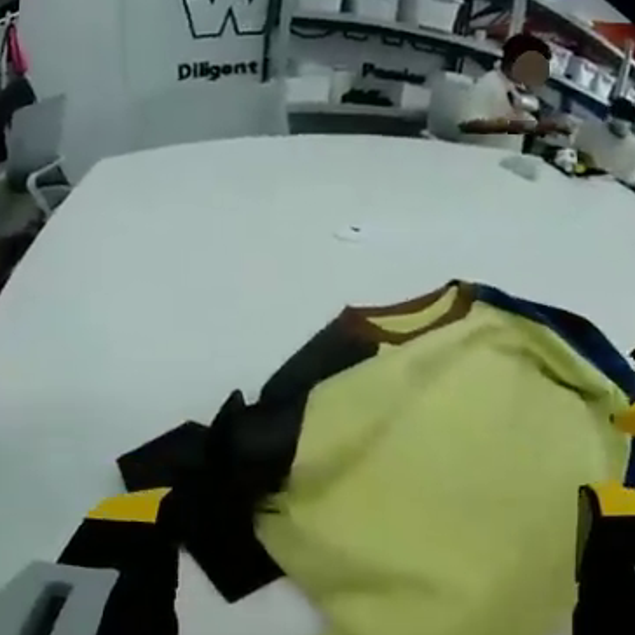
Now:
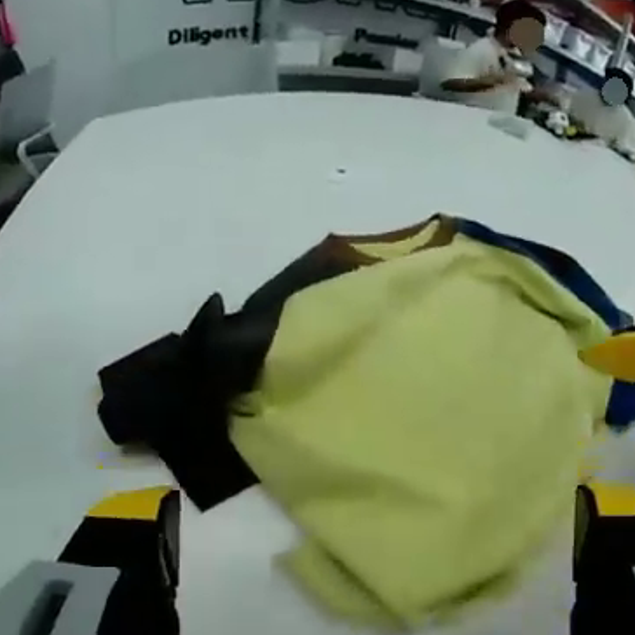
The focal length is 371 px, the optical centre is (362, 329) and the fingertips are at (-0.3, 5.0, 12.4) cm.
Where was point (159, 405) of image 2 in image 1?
[185, 507]
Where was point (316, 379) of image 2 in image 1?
[339, 472]
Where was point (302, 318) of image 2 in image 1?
[326, 410]
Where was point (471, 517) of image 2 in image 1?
[491, 605]
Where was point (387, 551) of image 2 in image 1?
out of view
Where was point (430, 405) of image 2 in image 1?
[451, 493]
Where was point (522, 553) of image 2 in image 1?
out of view
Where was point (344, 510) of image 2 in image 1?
[368, 602]
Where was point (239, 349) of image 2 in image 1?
[265, 450]
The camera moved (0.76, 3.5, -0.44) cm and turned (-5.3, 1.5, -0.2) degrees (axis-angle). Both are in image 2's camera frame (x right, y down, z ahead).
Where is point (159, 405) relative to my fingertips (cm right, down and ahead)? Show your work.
In image 1: (185, 507)
Lens distortion: too large to triangulate
Estimated depth ≈ 16.1 cm
Right of the camera ≈ -10.1 cm
Down from the camera ≈ 3.8 cm
From the fingertips = (right, down, depth) − fingertips = (-10.1, 3.8, 16.1) − (-0.3, 5.0, 12.4) = (-9.8, -1.2, 3.7) cm
Between the fingers? no
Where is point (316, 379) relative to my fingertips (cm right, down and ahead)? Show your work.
In image 1: (339, 472)
Lens distortion: too large to triangulate
Estimated depth ≈ 21.1 cm
Right of the camera = (x − centre x) × depth ÷ focal length = (316 − 362) × 21.1 ÷ 371 = -2.6 cm
Down from the camera = (y − centre y) × depth ÷ focal length = (379 − 329) × 21.1 ÷ 371 = 2.8 cm
From the fingertips = (right, down, depth) − fingertips = (-2.6, 2.8, 21.1) − (-0.3, 5.0, 12.4) = (-2.3, -2.2, 8.7) cm
Between the fingers? no
